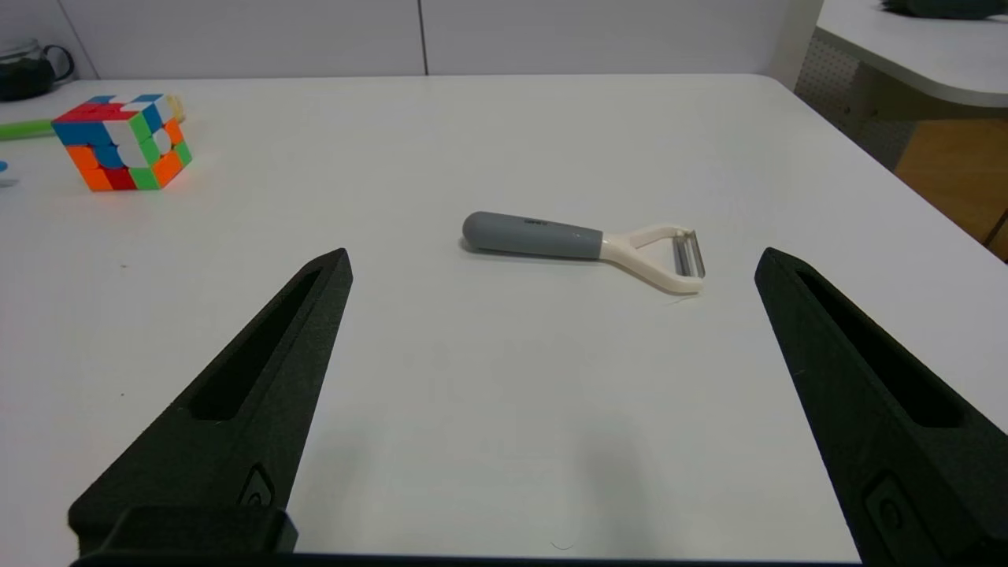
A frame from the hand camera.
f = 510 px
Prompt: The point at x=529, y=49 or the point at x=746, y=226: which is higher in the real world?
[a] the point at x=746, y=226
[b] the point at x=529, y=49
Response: b

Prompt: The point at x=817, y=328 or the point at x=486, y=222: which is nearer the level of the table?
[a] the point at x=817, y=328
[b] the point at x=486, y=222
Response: b

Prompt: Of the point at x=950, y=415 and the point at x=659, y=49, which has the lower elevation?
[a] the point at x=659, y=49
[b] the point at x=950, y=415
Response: a

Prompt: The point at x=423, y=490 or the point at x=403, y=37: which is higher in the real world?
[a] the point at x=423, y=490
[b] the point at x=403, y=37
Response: b

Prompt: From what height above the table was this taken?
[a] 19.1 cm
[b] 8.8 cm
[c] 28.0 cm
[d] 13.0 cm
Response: a

